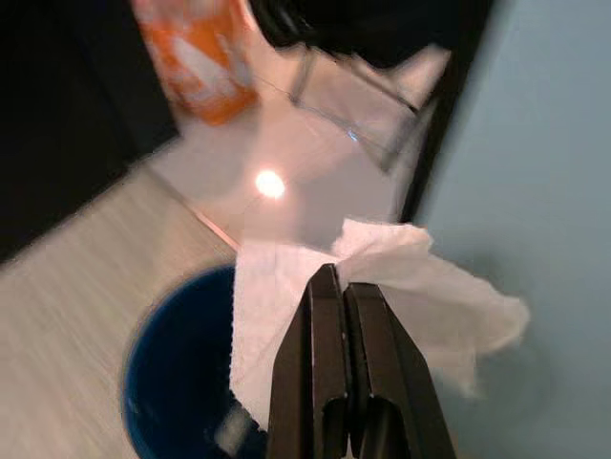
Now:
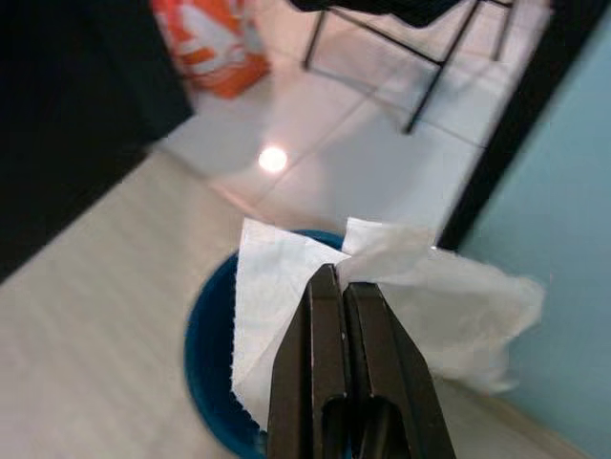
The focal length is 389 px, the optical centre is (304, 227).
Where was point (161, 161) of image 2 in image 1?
[143, 180]
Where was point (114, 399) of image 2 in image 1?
[62, 414]
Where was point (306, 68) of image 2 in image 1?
[294, 104]
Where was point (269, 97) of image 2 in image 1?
[255, 127]
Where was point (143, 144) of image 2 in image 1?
[127, 164]
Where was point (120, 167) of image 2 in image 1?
[102, 183]
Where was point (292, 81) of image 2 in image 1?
[280, 114]
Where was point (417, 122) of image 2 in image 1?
[396, 164]
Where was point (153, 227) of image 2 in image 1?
[126, 243]
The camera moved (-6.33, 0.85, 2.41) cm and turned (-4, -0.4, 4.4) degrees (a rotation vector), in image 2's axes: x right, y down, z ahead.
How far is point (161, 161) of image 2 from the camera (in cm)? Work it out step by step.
Match in image 1: (143, 180)
Lens distortion: small
Corrected for the turn = (143, 180) rotated by (4, 0.4, -4.4) degrees = (140, 165)
Disparity in x = 140 - 161 = -21 px
Pixels from centre = 140 - 304 = -164 px
Depth = (focal length * move right - pixels from centre * move ahead) / disparity = (389 * (-6.33) - (-164) * 2.41) / (-21) = (-2462.37 - (-395.24)) / (-21) = -2067.13 / (-21) = 98.4 cm
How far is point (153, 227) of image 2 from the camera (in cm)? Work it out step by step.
Match in image 1: (126, 243)
Lens distortion: small
Corrected for the turn = (126, 243) rotated by (4, 0.4, -4.4) degrees = (130, 229)
Disparity in x = 130 - 153 = -23 px
Pixels from centre = 130 - 304 = -174 px
Depth = (focal length * move right - pixels from centre * move ahead) / disparity = (389 * (-6.33) - (-174) * 2.41) / (-23) = (-2462.37 - (-419.34)) / (-23) = -2043.03 / (-23) = 88.8 cm
